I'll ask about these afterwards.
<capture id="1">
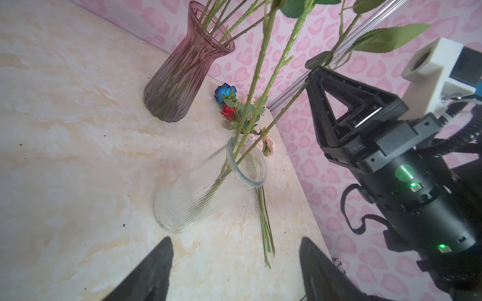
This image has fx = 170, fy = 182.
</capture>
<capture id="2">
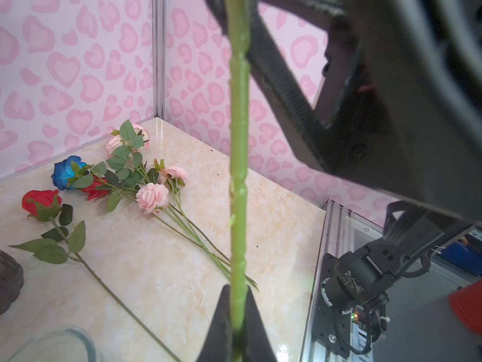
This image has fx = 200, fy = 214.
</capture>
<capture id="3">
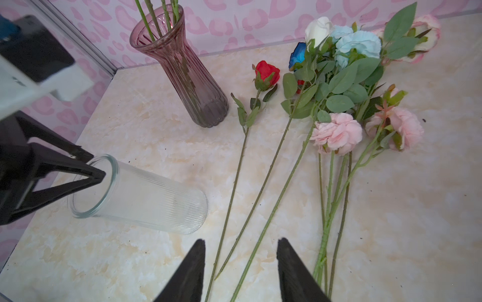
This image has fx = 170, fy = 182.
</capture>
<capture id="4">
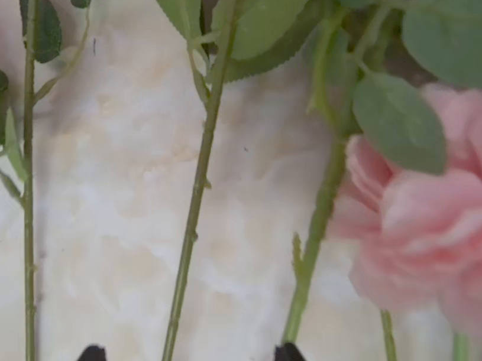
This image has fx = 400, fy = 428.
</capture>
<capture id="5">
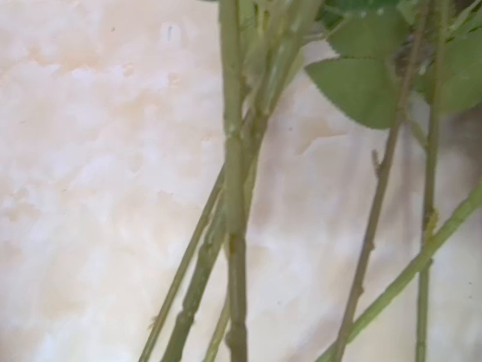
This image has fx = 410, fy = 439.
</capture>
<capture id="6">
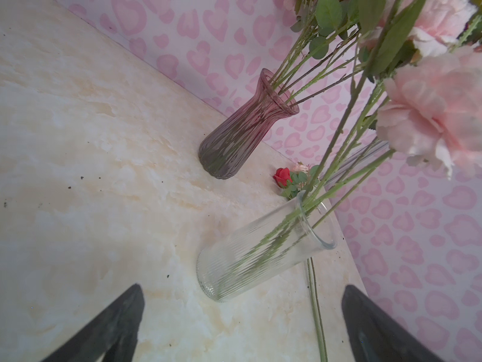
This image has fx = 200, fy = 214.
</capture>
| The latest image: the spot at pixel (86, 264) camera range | 23.2 centimeters |
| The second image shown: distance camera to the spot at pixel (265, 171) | 77.1 centimeters |
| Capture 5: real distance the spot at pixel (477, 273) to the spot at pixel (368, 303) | 5.1 centimeters |
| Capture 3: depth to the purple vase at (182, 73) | 30.4 centimeters |
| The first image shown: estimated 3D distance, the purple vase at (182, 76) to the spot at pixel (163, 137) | 13.2 centimeters |
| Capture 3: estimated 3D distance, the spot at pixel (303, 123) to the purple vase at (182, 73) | 25.8 centimeters |
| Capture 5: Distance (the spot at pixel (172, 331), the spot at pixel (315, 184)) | 10.0 centimeters |
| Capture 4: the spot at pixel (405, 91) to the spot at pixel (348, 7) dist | 3.0 centimeters |
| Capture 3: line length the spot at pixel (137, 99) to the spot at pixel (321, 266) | 66.0 centimeters |
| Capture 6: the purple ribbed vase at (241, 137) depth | 39.8 centimeters |
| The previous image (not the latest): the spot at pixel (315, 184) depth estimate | 20.7 centimeters |
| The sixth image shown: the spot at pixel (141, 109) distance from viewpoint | 41.6 centimeters |
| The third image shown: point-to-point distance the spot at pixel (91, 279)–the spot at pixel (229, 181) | 35.3 centimeters |
